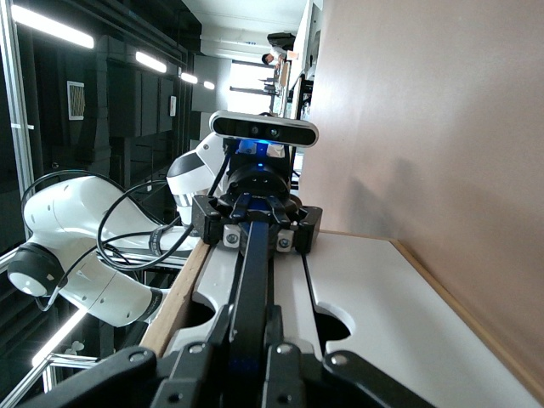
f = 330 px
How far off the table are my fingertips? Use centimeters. 15.3
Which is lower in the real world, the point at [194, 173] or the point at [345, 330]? point at [345, 330]
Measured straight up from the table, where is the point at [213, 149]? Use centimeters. 21.9
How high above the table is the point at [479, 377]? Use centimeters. 3.6
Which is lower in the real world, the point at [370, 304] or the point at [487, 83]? point at [487, 83]
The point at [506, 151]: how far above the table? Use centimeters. 0.0
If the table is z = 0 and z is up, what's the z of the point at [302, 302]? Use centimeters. 12.1
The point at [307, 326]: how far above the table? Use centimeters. 12.1
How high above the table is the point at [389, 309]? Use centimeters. 6.3
